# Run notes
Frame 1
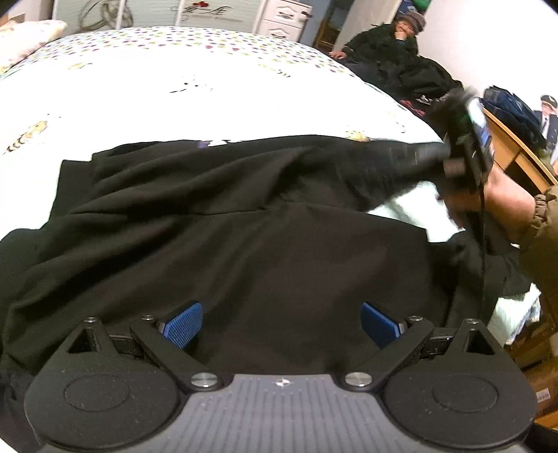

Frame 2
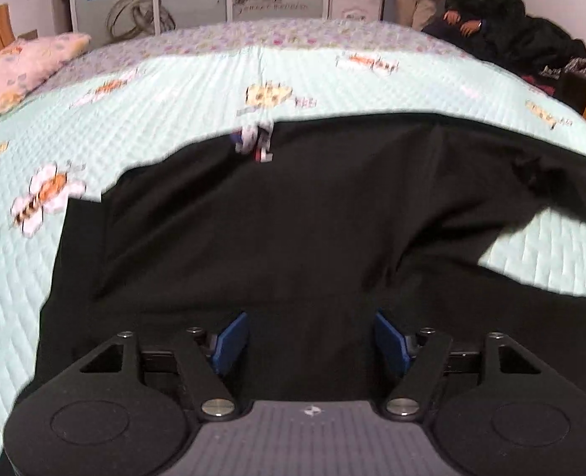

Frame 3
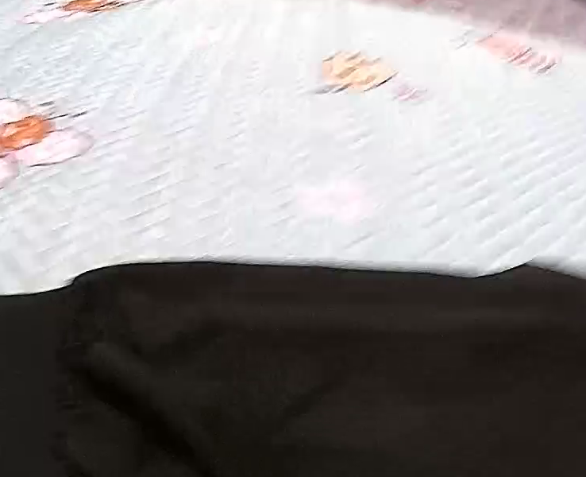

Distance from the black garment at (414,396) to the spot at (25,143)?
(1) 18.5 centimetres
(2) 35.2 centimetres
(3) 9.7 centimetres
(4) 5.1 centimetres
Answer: (2) 35.2 centimetres
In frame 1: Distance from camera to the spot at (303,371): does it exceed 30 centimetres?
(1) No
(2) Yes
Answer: (1) No
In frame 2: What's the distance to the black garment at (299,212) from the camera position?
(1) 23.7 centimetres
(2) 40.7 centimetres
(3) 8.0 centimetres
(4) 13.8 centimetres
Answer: (1) 23.7 centimetres
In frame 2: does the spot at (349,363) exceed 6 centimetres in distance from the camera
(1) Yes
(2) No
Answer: (1) Yes
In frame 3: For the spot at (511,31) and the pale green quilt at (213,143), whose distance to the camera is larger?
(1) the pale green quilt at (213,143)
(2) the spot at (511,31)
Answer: (2) the spot at (511,31)
